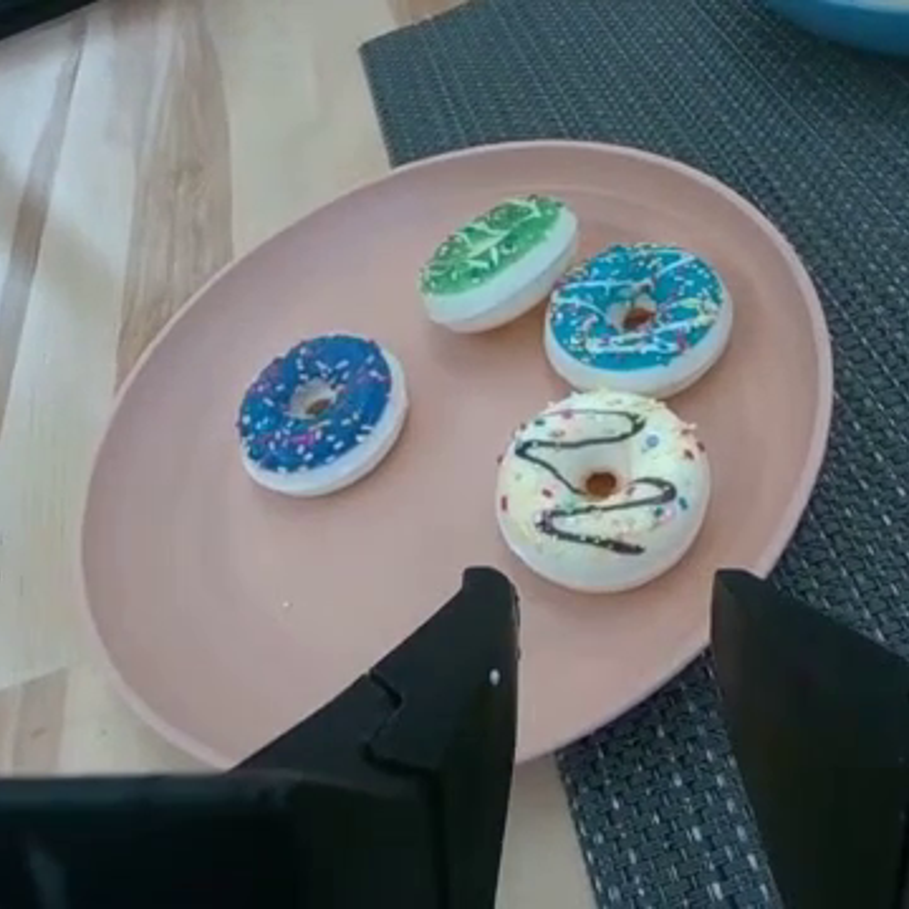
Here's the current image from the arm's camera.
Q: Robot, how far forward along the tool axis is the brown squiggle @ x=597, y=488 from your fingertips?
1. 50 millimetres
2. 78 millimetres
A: 2.
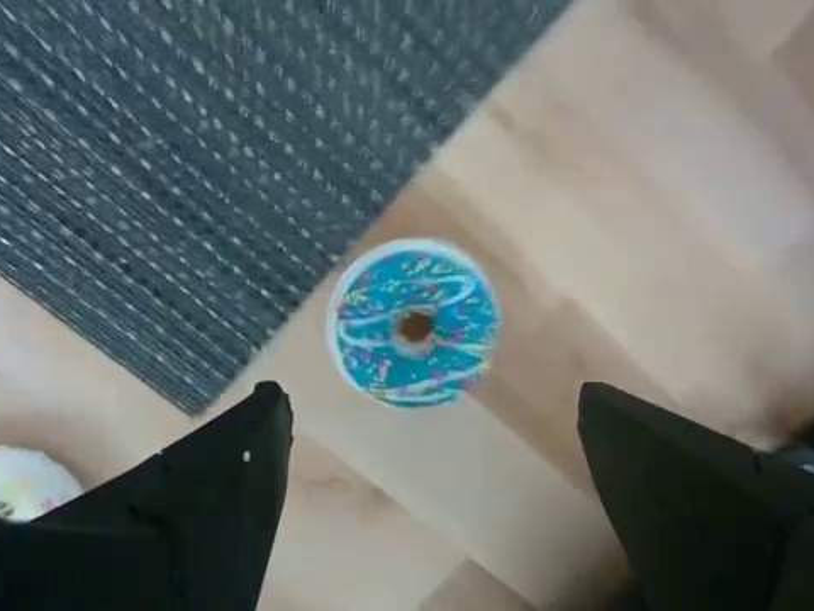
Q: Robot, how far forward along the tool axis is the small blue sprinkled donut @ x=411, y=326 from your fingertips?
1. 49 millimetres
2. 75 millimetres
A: 1.
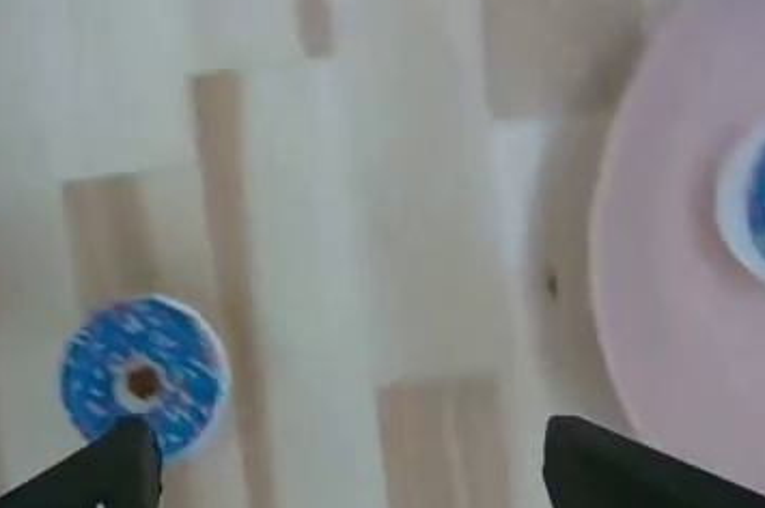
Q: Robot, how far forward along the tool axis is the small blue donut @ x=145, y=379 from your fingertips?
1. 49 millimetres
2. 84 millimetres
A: 2.
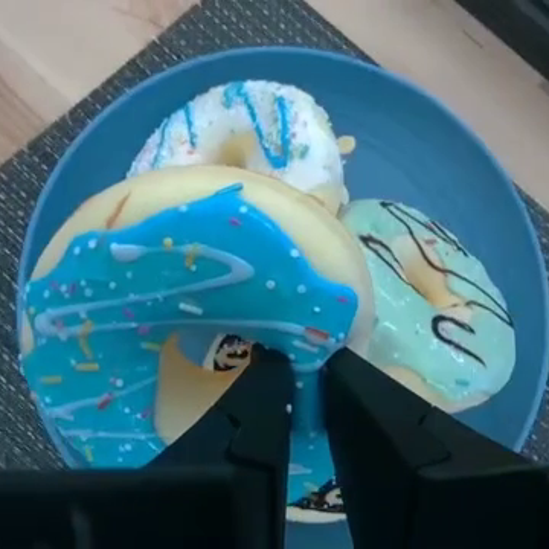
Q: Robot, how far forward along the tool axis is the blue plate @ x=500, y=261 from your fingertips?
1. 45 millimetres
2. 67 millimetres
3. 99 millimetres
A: 3.
